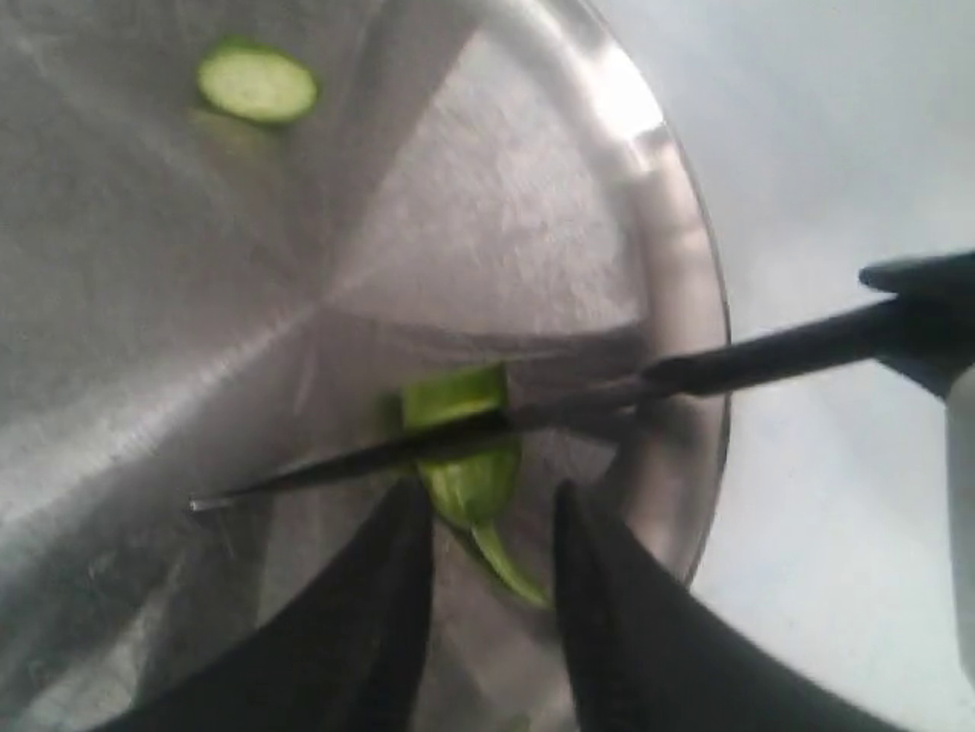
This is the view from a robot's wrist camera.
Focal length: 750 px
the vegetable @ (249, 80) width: 1.8 cm
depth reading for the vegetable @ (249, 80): 17.2 cm
